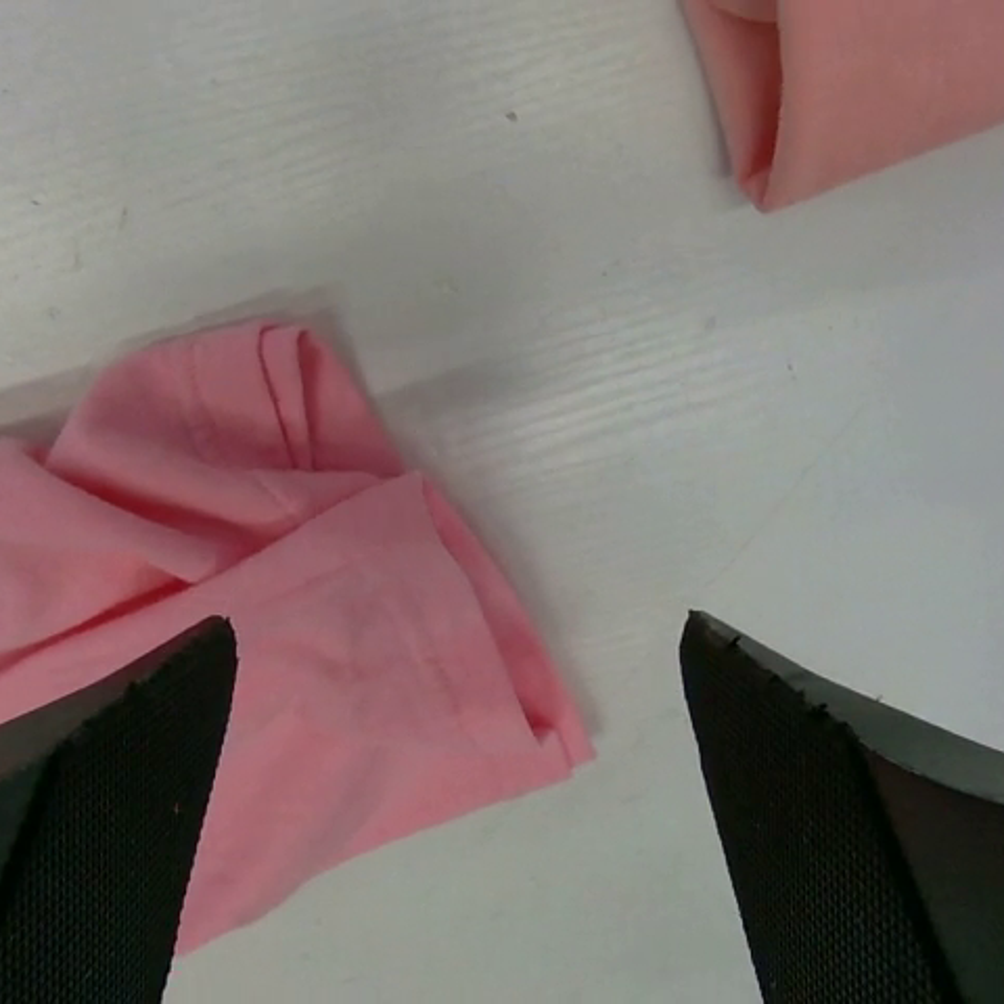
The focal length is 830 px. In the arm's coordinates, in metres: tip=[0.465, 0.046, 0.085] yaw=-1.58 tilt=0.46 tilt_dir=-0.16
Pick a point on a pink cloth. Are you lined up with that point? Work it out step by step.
Pink cloth: pixel (224, 475)
Spot straight below the gripper: (443, 486)
Offset right in the picture ≈ -0.051 m
Offset up in the picture ≈ 0.007 m
Picture right, in the arm's axes = (cos(yaw), sin(yaw)) = (cos(-1.58), sin(-1.58)) = (-0.009, -1.000)
Picture up, in the arm's axes = (-sin(yaw), cos(yaw)) = (1.000, -0.009)
Move = offset right · picture right + offset up · picture up = -0.051 · (-0.009, -1.000) + 0.007 · (1.000, -0.009) = (0.007, 0.051) m
New position = tip + move = (0.465, 0.046) + (0.007, 0.051) = (0.472, 0.097) m
Distance to move = √(0.007² + 0.051²) = 0.051 m
Lined up (within 0.02 m)? 0.051 ≥ 0.02, so no
